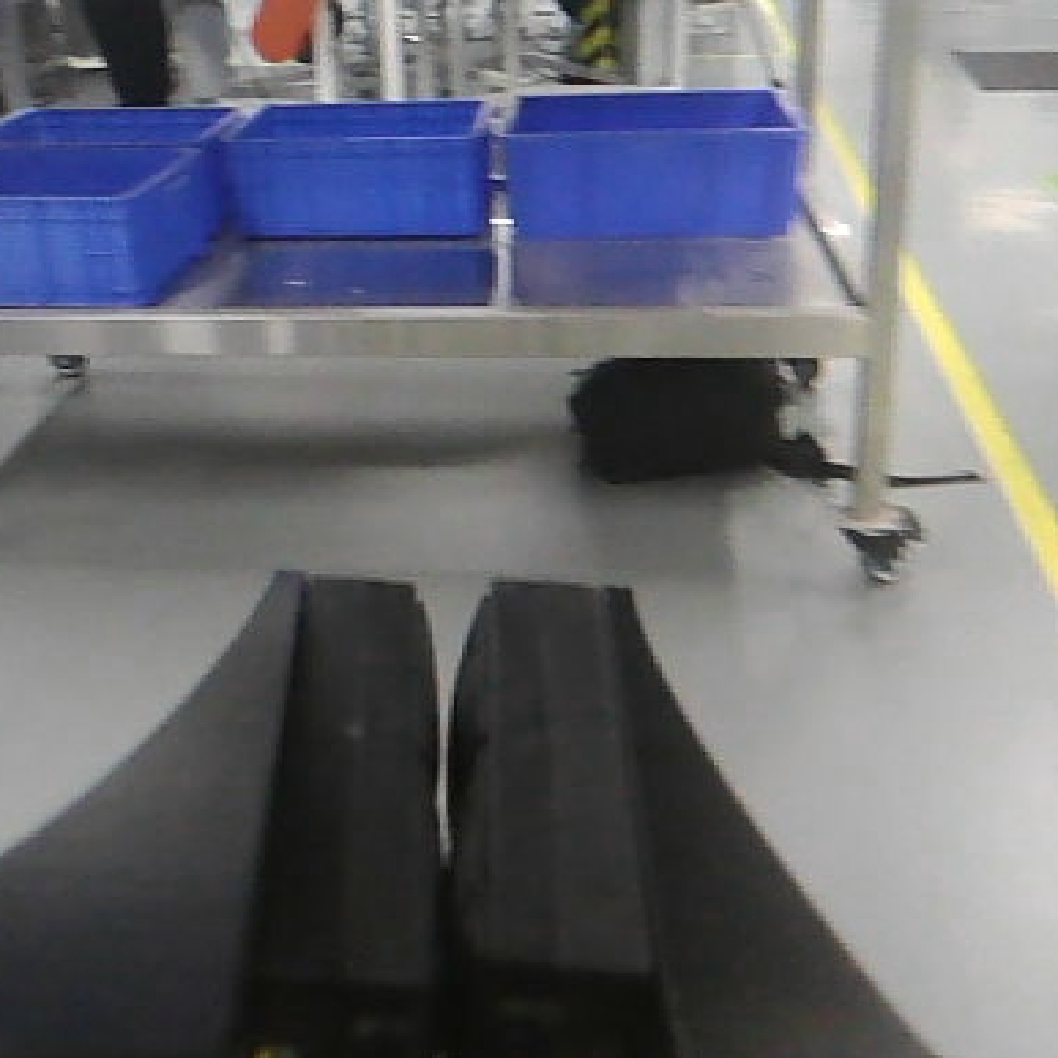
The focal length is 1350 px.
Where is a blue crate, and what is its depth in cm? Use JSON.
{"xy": [619, 162], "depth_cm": 193.4}
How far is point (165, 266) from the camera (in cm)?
190.8
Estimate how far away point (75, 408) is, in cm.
256.1
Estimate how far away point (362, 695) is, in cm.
9.5
